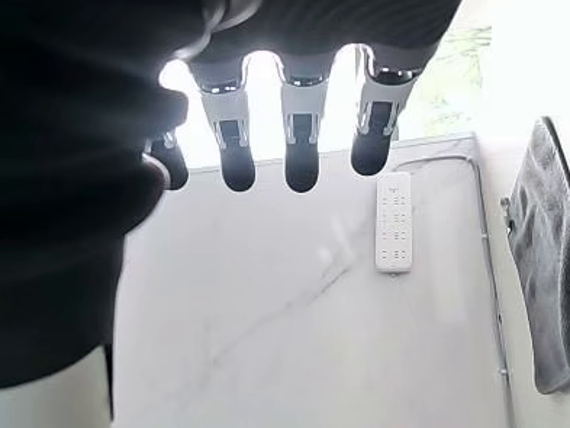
whats closer to the camera the point at (540, 270) or the point at (493, 272)

the point at (540, 270)

How far is the point at (186, 283) away from the point at (559, 292)? Answer in millimetres.

around 688 mm

Of the point at (480, 360) and the point at (197, 245), which has the smaller depth?

the point at (480, 360)

